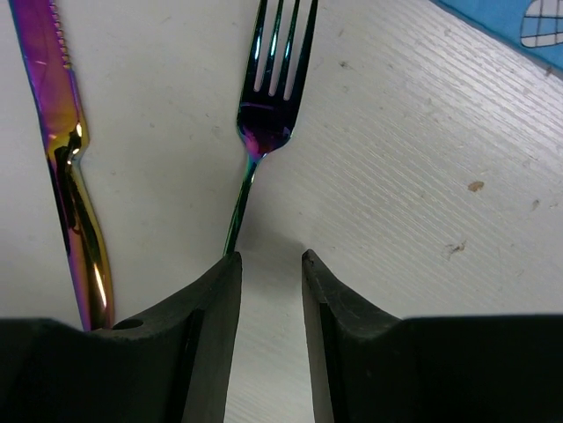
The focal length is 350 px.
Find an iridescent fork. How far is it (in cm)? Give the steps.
Pixel: (266, 118)
Edges: (237, 120), (291, 131)
Span in the image = √((291 − 237)² + (131 − 120)²) = 55 px
Physical span ≈ 2.2 cm
Depth = focal length × physical span / span in the image = 350 × 2.2 / 55 = 14.0 cm
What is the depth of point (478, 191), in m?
0.138
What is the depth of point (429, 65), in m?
0.128
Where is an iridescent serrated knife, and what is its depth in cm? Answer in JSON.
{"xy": [36, 17], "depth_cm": 13.6}
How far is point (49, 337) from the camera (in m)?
0.034
